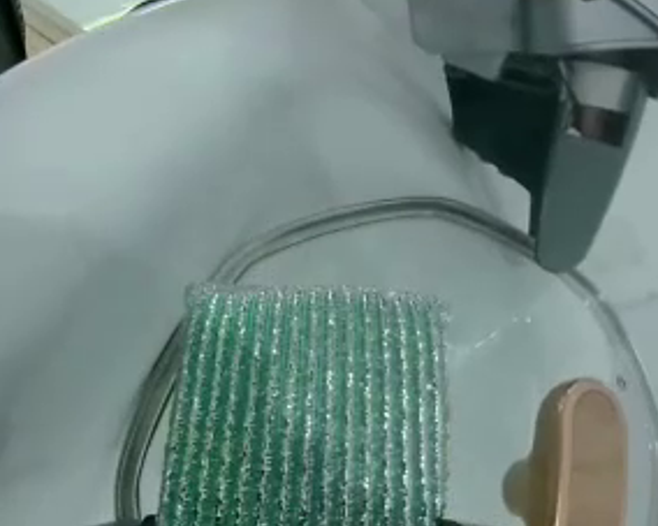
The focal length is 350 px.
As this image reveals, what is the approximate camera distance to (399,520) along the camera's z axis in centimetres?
6.6

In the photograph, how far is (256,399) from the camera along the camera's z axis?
8.3 cm

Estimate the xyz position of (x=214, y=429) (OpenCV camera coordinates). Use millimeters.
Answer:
(-28, 40, 76)

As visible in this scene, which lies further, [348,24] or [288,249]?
[348,24]

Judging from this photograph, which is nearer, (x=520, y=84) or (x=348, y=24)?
(x=520, y=84)

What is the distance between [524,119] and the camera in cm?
16.8

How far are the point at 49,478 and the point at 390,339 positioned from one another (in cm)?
15.6

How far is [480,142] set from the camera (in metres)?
0.209

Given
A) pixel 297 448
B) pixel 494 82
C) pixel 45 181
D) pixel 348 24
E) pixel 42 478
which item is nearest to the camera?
pixel 297 448

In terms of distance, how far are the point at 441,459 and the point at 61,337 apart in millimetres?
154

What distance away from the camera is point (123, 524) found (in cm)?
5.8

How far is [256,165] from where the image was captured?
0.174 metres

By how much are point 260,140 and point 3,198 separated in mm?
130

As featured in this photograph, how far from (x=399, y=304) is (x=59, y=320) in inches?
5.51

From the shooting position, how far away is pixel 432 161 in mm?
220

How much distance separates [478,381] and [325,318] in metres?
0.150

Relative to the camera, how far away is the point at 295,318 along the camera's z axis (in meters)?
0.097

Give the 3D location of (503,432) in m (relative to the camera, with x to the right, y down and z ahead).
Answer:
(0.114, 0.101, 0.194)

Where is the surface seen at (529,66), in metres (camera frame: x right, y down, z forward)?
(0.092, -0.094, 0.150)

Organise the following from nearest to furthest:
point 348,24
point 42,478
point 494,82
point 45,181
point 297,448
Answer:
1. point 297,448
2. point 42,478
3. point 45,181
4. point 494,82
5. point 348,24

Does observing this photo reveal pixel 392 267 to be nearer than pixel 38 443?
No

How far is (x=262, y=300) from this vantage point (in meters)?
0.099
